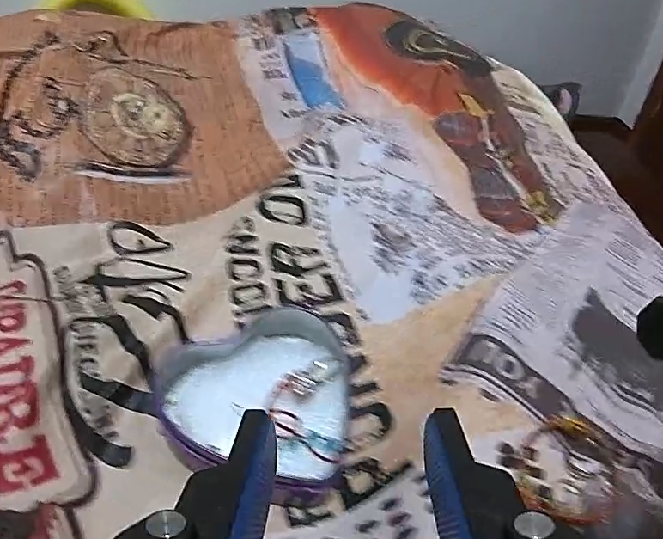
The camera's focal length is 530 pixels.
Comparing how far the spot at pixel (337,171) and the spot at pixel (215,397) are from the camera, the farther is the spot at pixel (337,171).
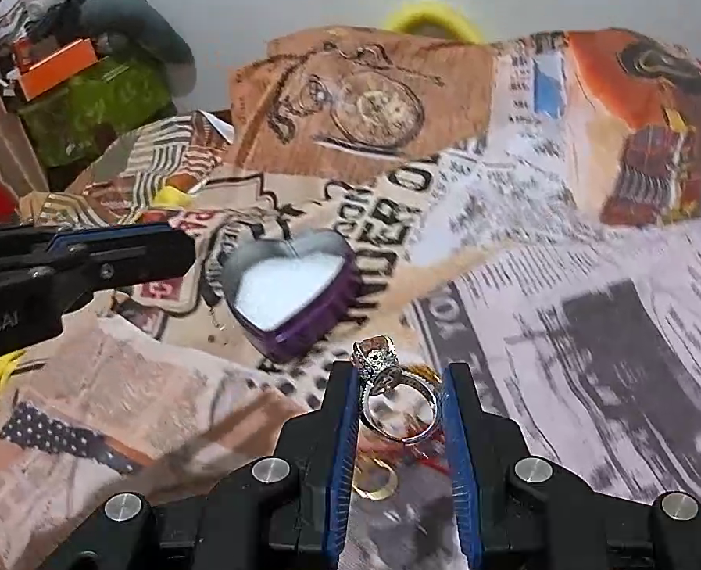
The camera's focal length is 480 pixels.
Comparing how far the spot at pixel (138,93) and the spot at pixel (541,205) are from the camera, the farther is the spot at pixel (138,93).
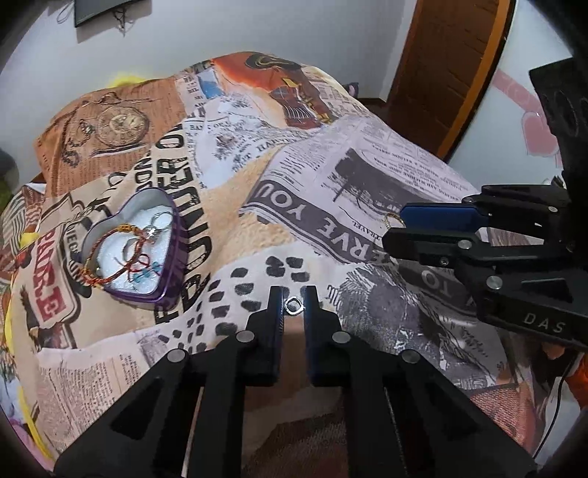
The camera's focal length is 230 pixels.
Comparing how far the spot at pixel (264,206) and the spot at pixel (168,85) are from the camera, the farther is the spot at pixel (168,85).
